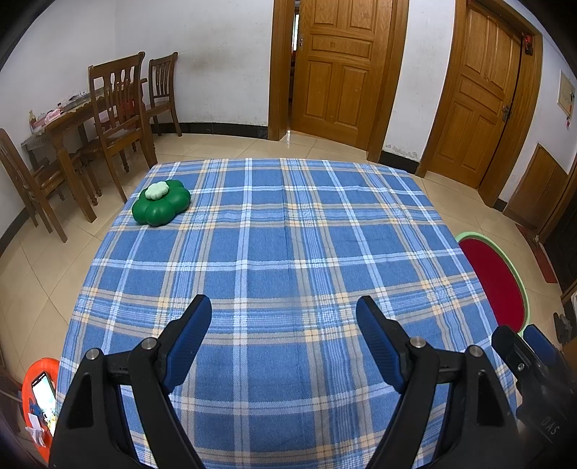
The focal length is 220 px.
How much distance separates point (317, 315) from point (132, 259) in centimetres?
23.7

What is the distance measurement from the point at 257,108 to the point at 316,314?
1.912 meters

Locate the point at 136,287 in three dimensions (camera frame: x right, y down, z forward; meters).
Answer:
(-0.174, 0.057, 0.213)

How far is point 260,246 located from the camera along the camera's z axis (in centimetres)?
26.6

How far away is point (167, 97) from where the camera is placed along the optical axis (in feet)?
5.481

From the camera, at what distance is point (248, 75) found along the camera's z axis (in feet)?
4.780

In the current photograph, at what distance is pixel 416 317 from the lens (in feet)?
0.671

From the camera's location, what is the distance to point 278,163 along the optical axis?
411 millimetres

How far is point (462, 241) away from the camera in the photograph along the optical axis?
0.336 meters

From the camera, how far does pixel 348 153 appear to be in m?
1.760

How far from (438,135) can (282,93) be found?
4.413ft

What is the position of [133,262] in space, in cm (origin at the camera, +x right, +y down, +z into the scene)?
(-19.6, 3.1, 23.5)

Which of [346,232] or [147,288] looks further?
[346,232]

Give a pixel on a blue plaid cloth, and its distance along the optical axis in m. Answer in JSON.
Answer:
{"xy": [288, 252], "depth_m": 0.263}

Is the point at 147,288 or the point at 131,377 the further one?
the point at 147,288

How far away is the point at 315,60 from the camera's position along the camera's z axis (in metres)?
1.461

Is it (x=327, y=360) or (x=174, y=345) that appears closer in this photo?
(x=174, y=345)

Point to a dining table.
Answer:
[71,120]

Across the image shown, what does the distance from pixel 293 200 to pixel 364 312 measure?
25.5cm

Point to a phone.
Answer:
(39, 393)
